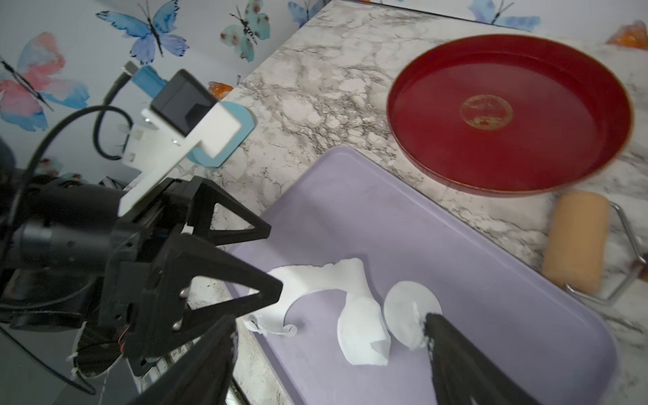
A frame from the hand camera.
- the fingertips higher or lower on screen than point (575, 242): lower
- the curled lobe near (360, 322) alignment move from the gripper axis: right 4.0 centimeters / down 14.9 centimeters
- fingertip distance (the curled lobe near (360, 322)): 19.2 centimeters
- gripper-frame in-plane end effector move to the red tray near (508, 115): right 27.5 centimeters / up 4.3 centimeters
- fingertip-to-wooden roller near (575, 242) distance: 28.1 centimeters
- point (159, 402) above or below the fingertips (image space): below
